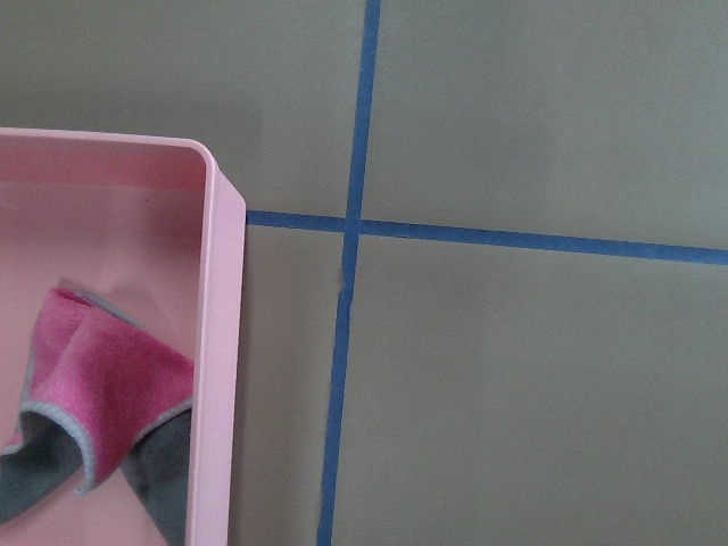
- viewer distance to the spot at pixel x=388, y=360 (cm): 36.1
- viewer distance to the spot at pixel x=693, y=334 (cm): 35.8
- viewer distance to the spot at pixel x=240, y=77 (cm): 36.3
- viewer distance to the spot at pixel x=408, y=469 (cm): 36.0
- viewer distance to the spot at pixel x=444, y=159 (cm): 36.1
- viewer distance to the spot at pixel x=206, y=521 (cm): 29.7
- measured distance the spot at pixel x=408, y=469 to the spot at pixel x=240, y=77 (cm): 29.3
